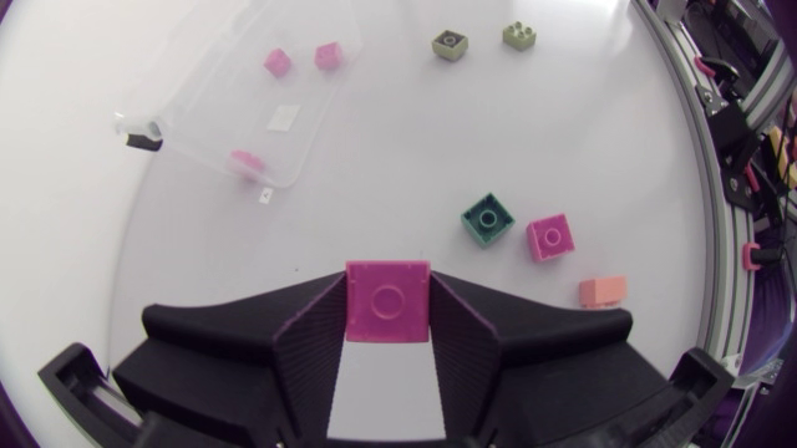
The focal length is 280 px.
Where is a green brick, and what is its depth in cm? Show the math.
Pixel: (488, 219)
Opposite edges: (474, 205), (500, 236)
Apparent size = sqrt((500 - 474)**2 + (236 - 205)**2) = 40 px
True size ~ 3.2 cm
Depth = focal length * true size / apparent size = 280 * 3.2 / 40 = 22.4 cm
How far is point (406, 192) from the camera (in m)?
0.257
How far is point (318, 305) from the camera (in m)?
0.066
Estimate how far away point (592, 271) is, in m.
0.188
